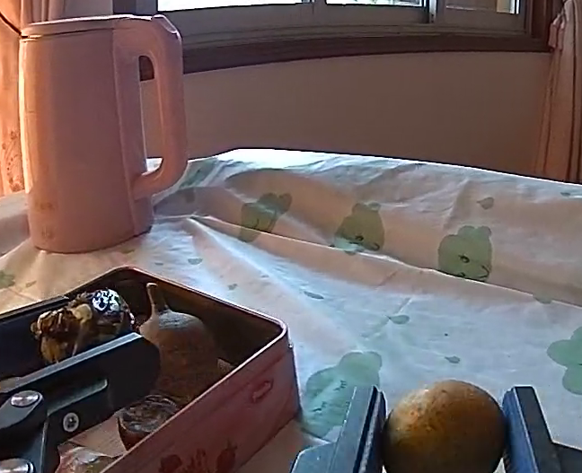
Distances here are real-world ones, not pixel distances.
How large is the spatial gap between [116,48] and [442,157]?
1.597 m

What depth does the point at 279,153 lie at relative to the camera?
1.833ft

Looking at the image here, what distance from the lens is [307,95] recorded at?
151.3 centimetres

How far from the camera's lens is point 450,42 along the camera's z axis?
69.78 inches

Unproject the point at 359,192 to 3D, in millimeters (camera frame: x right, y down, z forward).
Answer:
(58, -37, 465)

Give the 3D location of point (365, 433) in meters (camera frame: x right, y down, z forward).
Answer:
(0.013, 0.038, 0.100)

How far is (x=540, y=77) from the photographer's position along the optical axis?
2115 mm

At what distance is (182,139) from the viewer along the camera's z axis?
50.1 centimetres

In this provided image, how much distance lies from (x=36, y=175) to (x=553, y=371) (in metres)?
0.479

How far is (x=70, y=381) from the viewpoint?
0.133m

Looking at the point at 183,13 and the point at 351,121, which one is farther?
the point at 351,121

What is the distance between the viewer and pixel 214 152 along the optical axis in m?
1.400

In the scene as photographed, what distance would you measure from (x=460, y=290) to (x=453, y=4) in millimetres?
1830

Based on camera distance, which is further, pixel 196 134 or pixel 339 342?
pixel 196 134

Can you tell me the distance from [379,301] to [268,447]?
0.154 metres

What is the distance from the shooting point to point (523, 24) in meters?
2.055

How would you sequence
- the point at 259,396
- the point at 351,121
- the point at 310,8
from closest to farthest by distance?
the point at 259,396
the point at 310,8
the point at 351,121

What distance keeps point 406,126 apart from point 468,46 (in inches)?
16.29

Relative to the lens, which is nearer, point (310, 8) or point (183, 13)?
point (183, 13)

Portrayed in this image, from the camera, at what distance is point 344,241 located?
0.444 meters

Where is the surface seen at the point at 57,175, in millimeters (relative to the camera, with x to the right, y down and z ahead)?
(-226, -58, 492)

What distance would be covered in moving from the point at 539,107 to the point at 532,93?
0.088 m

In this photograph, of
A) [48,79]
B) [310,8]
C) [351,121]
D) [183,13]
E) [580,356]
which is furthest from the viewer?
[351,121]
